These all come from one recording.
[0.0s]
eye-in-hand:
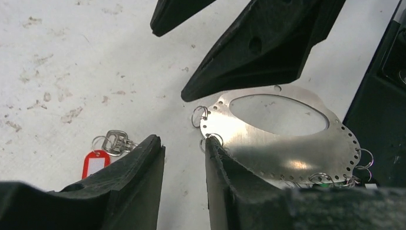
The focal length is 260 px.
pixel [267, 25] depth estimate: 11.1 cm.
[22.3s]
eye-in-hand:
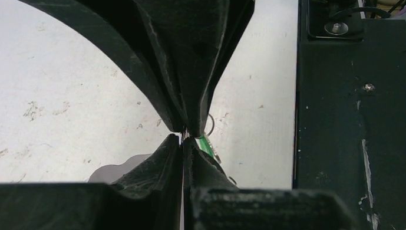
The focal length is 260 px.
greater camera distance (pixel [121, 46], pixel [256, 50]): Pixel [256, 50].
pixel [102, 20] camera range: 7.1 cm.
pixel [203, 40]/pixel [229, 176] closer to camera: Pixel [203, 40].
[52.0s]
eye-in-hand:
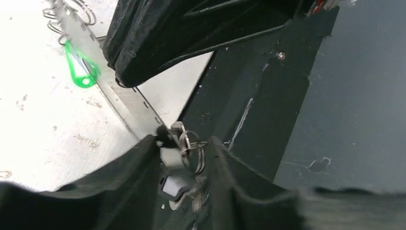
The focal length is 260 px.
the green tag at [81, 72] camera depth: 22.9 cm.
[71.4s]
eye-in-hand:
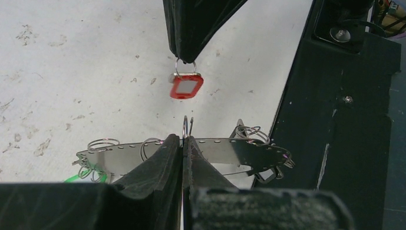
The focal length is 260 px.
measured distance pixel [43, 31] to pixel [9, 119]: 13.4 cm.
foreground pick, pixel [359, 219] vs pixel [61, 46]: Pixel [359, 219].
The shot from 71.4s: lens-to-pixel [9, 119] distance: 28.4 cm.
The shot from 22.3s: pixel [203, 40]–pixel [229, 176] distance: 21.2 cm.
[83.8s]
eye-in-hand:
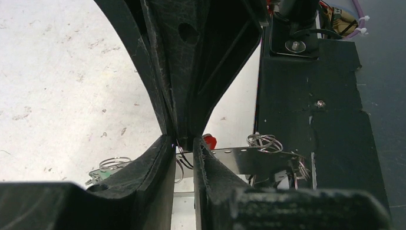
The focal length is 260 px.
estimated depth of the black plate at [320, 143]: 30.1 cm.
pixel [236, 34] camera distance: 12.0 cm.
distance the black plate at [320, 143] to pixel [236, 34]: 22.9 cm.
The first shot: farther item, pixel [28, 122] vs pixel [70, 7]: Pixel [70, 7].
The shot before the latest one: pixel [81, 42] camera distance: 33.9 cm.
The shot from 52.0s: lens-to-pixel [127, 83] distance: 10.3 cm.
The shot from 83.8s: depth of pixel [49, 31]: 43.2 cm.
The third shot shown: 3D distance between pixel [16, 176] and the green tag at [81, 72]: 10.2 cm.
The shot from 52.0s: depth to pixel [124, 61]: 9.4 cm.
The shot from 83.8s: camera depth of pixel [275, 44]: 38.9 cm.
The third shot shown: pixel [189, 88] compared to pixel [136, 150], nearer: Pixel [136, 150].
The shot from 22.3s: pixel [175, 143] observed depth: 12.7 cm.
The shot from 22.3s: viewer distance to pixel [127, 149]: 29.6 cm.
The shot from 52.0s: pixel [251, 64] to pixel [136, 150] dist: 22.6 cm.
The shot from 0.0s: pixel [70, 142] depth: 22.7 cm.
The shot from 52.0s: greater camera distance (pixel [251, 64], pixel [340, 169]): Pixel [340, 169].
